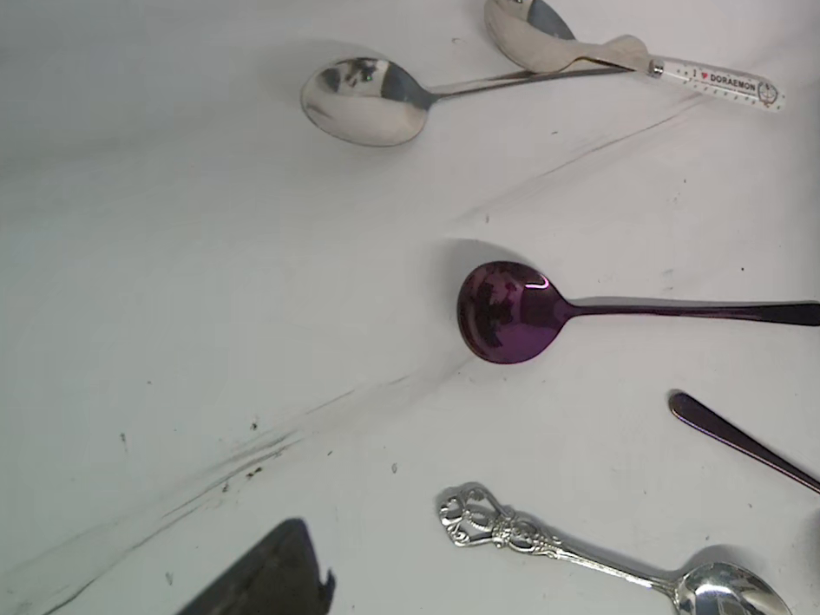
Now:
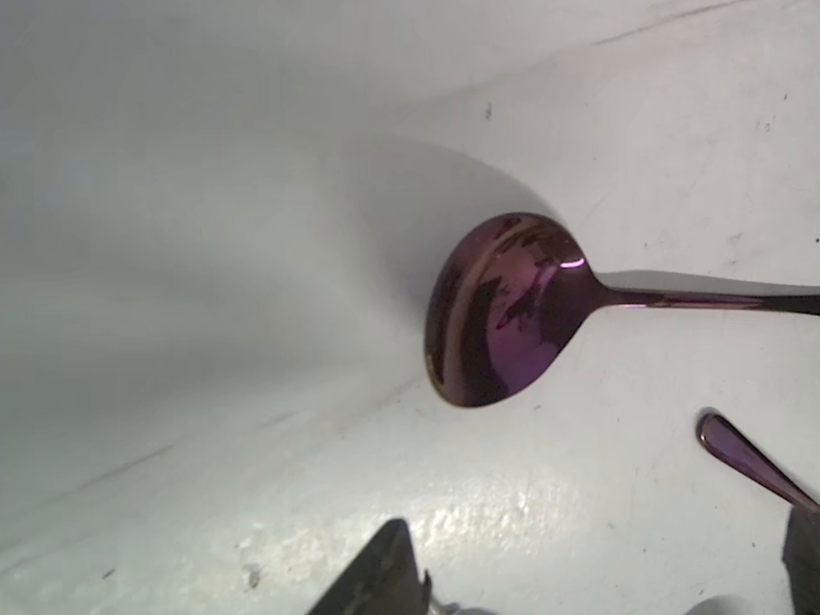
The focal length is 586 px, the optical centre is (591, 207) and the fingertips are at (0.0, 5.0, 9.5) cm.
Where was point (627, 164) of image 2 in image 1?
[576, 234]
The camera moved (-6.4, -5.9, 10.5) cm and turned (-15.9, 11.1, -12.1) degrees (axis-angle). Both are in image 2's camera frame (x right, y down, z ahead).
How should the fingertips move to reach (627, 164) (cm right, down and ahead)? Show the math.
In image 1: (576, 234)
Lens distortion: small
Without the rotation = (576, 234) rotated by (15.9, -11.1, 12.1) degrees = (471, 52)
Shift in x = 471 - 627 = -156 px
Pixels from centre = 471 - 591 = -120 px
Depth = (focal length * move right - pixels from centre * move ahead) / shift = (586 * (-6.4) - (-120) * 10.5) / (-156) = (-3750.4 - (-1260)) / (-156) = -2490.4 / (-156) = 16.0 cm
Right of the camera = (x - centre x) * depth / focal length = (627 - 591) * 16.0 / 586 = 1.0 cm
Down from the camera = (y - centre y) * depth / focal length = (164 - 207) * 16.0 / 586 = -1.2 cm
Offset = (right, down, depth) - fingertips = (1.0, -1.2, 16.0) - (0.0, 5.0, 9.5) = (1.0, -6.2, 6.5) cm
Between the fingers? no
